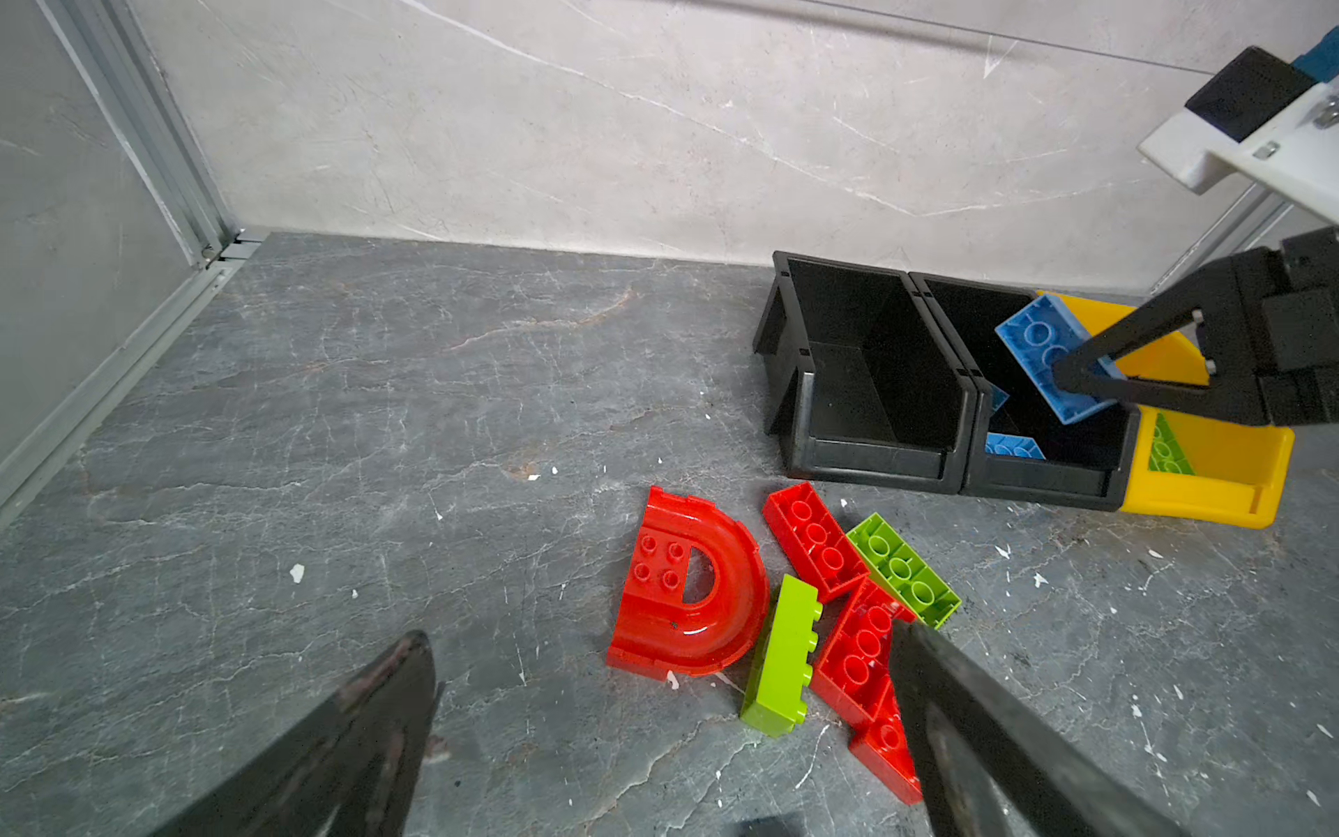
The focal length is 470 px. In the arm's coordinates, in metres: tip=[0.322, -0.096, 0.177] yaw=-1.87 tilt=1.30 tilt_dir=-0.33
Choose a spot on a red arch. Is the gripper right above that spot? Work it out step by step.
Red arch: at (725, 580)
Going straight down, the gripper lands at: (618, 819)
Gap right in the picture ~ 0.053 m
Gap up in the picture ~ 0.096 m
Picture right, in the arm's axes = (cos(yaw), sin(yaw)) = (cos(-1.87), sin(-1.87)) = (-0.295, -0.956)
Picture up, in the arm's axes = (-sin(yaw), cos(yaw)) = (0.956, -0.295)
Move = gap right * picture right + gap up * picture up = 0.053 * (-0.295, -0.956) + 0.096 * (0.956, -0.295) = (0.076, -0.079) m
Target = tip + move = (0.322, -0.096) + (0.076, -0.079) = (0.398, -0.175) m
Distance to move = sqrt(0.076**2 + (-0.079)**2) = 0.110 m
Lined up (within 0.02 m)? 0.110 >= 0.02, so no
